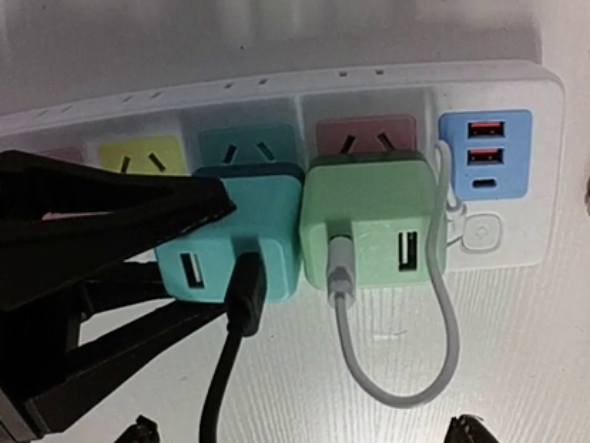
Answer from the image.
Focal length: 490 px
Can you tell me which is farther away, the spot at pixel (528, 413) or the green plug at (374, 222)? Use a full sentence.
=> Between the spot at pixel (528, 413) and the green plug at (374, 222), the object deeper in the scene is the spot at pixel (528, 413).
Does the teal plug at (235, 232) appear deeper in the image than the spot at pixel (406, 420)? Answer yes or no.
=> No.
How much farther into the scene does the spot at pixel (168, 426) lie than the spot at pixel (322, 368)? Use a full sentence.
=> The range offset of the spot at pixel (168, 426) beyond the spot at pixel (322, 368) is 4.4 cm.
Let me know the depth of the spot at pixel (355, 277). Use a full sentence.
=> The spot at pixel (355, 277) has a depth from the camera of 13.0 cm.
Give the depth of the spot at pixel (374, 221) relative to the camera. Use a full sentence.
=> From where the picture was taken, the spot at pixel (374, 221) is about 12.8 cm away.
